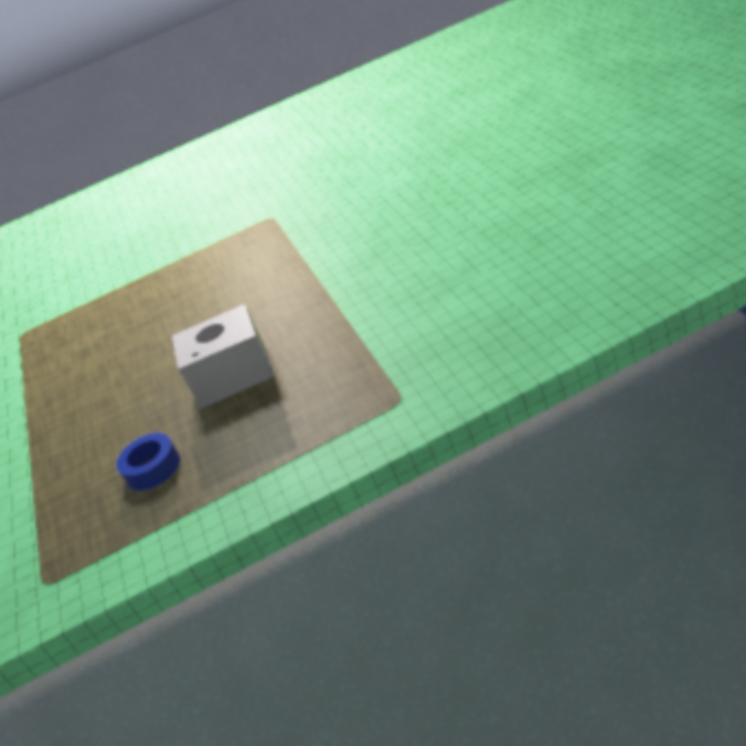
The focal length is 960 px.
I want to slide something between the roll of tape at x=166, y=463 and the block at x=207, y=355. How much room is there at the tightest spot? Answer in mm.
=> 51
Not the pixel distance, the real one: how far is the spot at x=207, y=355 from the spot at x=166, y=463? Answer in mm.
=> 106
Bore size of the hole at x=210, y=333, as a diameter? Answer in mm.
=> 30
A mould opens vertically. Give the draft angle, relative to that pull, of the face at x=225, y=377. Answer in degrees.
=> 0
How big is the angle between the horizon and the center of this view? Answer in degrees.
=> 36
